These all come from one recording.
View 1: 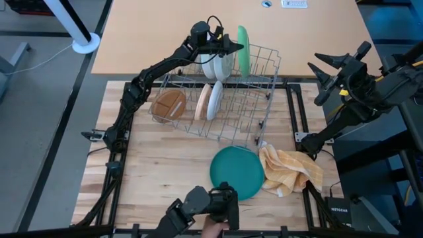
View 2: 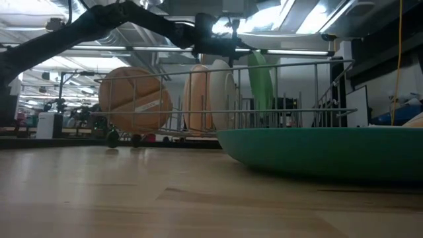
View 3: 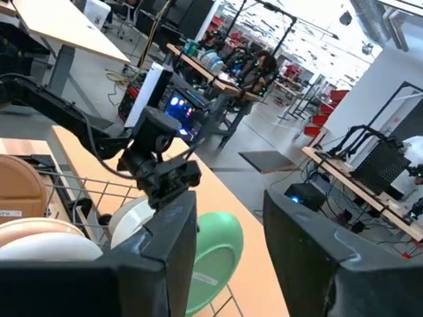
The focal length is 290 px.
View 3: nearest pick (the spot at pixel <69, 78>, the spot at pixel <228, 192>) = the spot at pixel <228, 192>
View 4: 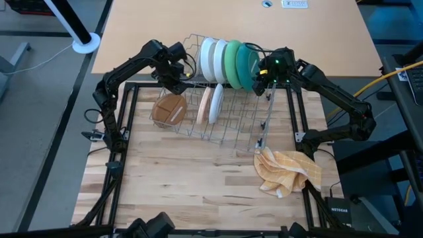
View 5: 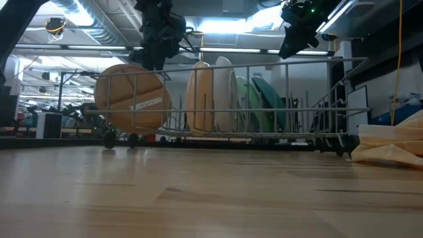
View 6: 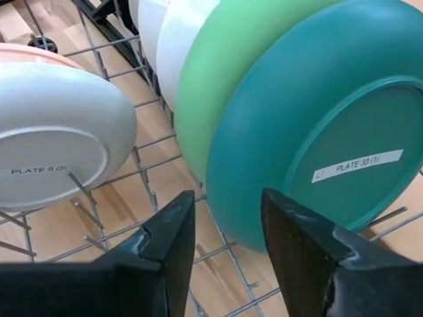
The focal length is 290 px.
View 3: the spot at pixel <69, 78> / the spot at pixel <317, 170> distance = 2.8 m
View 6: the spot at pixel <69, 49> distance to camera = 0.5 m
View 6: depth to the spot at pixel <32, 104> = 0.2 m
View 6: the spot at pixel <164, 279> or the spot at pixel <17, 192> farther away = the spot at pixel <17, 192>
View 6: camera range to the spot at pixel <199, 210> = 0.4 m
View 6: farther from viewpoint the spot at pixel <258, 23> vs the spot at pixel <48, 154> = the spot at pixel <48, 154>
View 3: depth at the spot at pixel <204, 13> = 3.8 m
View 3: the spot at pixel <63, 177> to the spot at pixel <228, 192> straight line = 0.8 m
